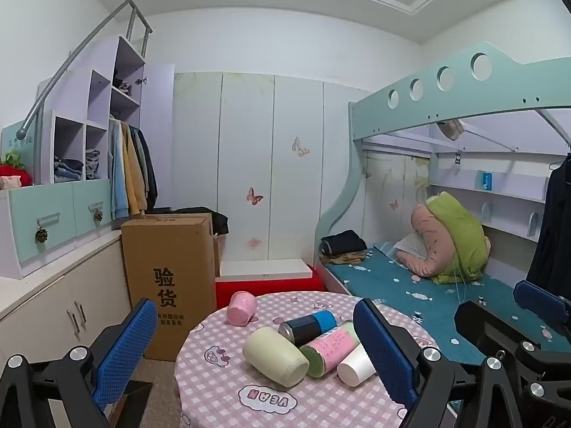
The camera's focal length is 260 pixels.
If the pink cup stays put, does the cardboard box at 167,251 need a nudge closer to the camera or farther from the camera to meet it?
closer
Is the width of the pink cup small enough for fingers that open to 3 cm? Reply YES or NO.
NO
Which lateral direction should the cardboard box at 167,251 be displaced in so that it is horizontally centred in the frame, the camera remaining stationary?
right
